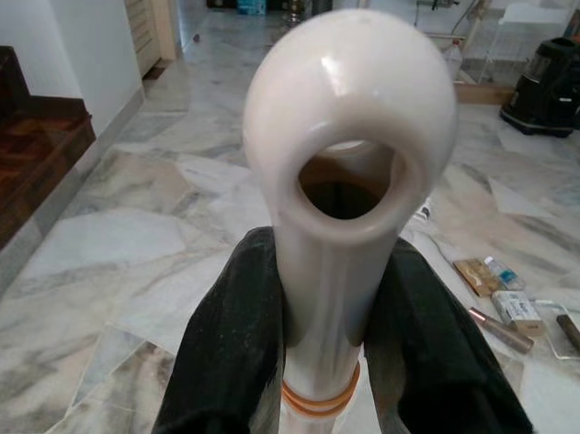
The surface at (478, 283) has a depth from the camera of 107.4cm.
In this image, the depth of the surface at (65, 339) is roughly 91.8cm.
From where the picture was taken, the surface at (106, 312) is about 97.7cm away.
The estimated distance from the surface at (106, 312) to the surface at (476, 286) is 101.7cm.
